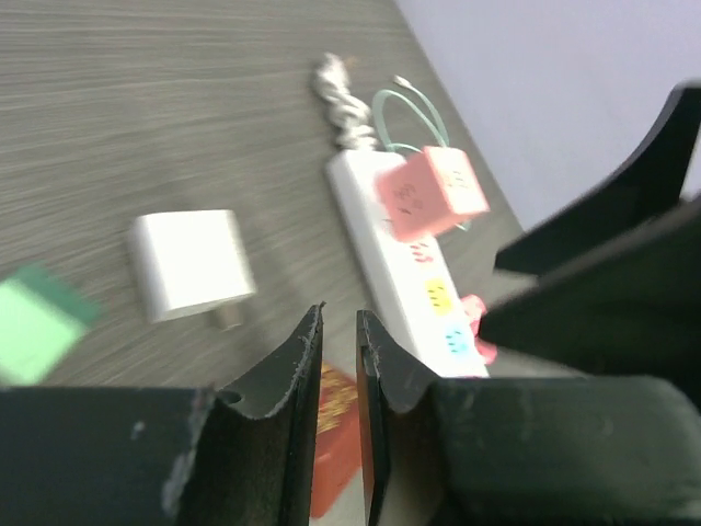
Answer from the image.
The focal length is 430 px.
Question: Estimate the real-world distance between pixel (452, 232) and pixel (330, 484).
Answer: 335 millimetres

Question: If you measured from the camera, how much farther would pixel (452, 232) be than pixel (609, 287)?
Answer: 359 millimetres

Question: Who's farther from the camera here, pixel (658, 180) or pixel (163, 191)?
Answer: Pixel (163, 191)

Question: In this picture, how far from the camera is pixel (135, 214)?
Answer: 261 millimetres

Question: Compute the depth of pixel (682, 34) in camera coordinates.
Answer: 481 millimetres

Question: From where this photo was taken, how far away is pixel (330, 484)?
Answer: 215 millimetres

